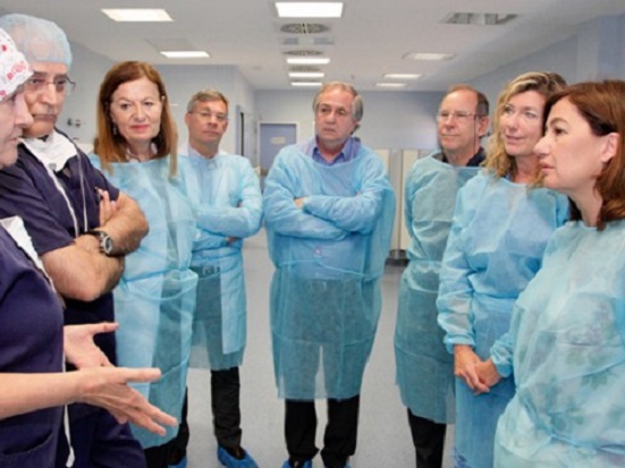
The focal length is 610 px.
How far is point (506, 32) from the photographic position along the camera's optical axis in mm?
7072

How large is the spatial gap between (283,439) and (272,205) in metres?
1.10

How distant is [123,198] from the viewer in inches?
58.8

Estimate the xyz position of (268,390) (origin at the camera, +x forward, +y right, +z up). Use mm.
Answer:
(3250, -237, -833)

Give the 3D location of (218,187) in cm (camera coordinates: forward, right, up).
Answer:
(245, -38, 19)

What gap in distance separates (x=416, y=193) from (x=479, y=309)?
0.63 metres

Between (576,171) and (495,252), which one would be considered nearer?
(576,171)

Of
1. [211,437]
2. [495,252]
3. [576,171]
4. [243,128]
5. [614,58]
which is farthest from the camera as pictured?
[243,128]

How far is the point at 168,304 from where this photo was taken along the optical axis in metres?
1.83

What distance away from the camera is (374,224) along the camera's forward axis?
2330mm

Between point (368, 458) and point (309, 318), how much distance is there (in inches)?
28.3

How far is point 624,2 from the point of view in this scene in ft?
18.7

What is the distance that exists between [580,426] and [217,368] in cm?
159

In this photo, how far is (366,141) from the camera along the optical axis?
1400cm

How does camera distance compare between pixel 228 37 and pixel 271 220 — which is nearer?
pixel 271 220

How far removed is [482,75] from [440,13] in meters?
5.37

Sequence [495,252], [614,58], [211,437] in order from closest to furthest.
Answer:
1. [495,252]
2. [211,437]
3. [614,58]

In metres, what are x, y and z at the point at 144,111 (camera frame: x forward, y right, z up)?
(1.82, -0.51, 0.37)

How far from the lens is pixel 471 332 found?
1.74m

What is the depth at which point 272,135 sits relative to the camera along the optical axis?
14.4m

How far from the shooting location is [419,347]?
2.12m

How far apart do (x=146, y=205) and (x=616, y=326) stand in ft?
4.16

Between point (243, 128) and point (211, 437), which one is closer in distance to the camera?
point (211, 437)
